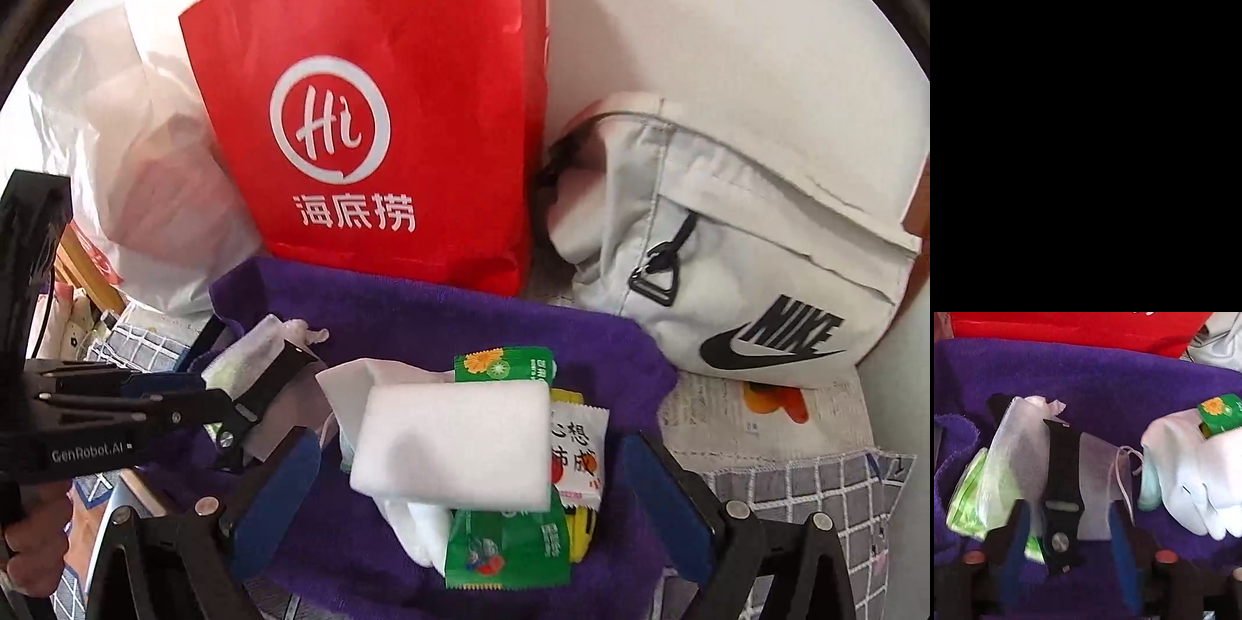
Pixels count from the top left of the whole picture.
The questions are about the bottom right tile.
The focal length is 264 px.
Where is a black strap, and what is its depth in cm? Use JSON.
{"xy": [1061, 482], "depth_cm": 16.8}
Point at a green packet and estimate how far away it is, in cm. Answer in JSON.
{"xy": [969, 499], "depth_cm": 15.0}
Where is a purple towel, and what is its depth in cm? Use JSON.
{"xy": [1074, 383], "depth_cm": 22.6}
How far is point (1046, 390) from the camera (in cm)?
21.8
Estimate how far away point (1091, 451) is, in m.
0.195
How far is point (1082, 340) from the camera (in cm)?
21.4
